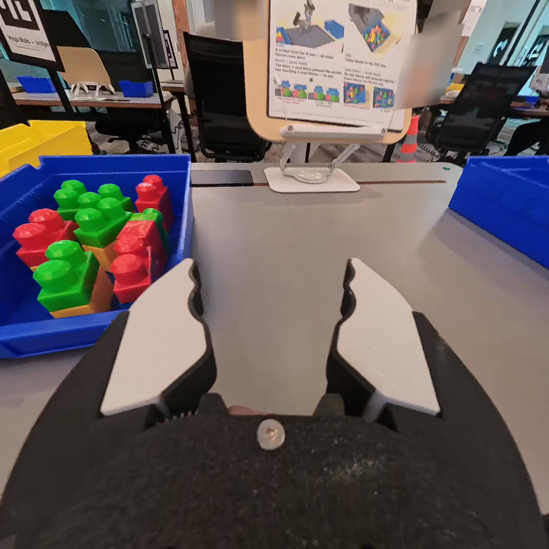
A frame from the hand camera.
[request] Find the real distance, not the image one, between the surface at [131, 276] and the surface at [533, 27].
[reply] 740.3 cm
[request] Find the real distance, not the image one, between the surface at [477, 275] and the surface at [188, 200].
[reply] 42.4 cm
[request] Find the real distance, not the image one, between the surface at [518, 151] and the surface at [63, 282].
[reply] 461.1 cm
